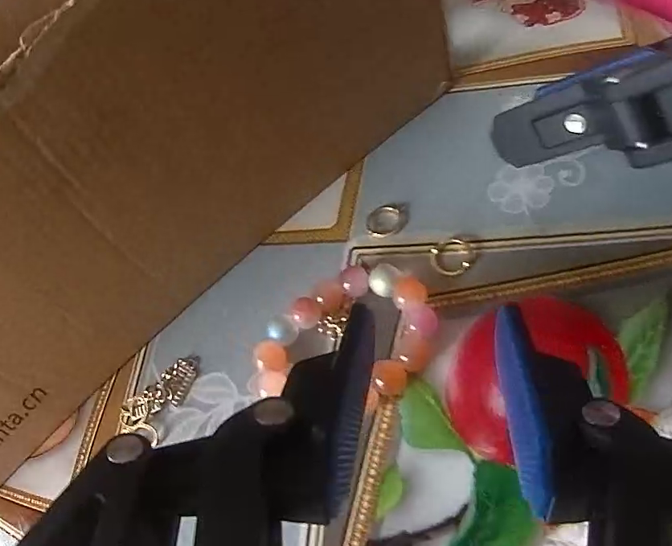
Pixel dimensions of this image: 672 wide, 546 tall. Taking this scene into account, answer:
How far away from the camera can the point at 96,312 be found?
0.152 meters

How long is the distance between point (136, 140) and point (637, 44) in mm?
200

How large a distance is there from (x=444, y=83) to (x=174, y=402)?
0.159 metres

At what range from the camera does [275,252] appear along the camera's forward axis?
0.178 m

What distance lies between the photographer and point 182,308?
176 millimetres

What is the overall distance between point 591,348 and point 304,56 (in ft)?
0.395

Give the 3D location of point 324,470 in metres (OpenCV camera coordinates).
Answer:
(-0.003, 0.030, 0.072)

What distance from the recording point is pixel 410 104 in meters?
0.182

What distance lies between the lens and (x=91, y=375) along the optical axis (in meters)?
0.167

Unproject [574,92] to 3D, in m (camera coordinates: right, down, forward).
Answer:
(0.060, -0.046, 0.110)

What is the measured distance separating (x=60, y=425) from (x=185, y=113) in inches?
5.25

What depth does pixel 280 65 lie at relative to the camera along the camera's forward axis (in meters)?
0.137

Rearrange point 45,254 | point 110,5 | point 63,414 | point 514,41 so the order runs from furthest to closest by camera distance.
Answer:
point 514,41
point 63,414
point 45,254
point 110,5

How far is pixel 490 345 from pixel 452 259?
0.032 m

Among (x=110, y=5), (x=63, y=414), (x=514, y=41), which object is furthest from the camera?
(x=514, y=41)

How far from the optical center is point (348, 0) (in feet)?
0.443

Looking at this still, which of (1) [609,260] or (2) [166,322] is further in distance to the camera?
(2) [166,322]

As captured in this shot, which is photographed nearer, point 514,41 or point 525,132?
point 525,132

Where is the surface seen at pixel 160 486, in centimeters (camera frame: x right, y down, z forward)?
(-3.0, 3.6, 7.4)

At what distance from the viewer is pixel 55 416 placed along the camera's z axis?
0.544ft

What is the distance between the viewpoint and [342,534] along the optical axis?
0.404ft

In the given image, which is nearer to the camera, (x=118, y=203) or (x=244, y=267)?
(x=118, y=203)

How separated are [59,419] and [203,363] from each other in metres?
0.071
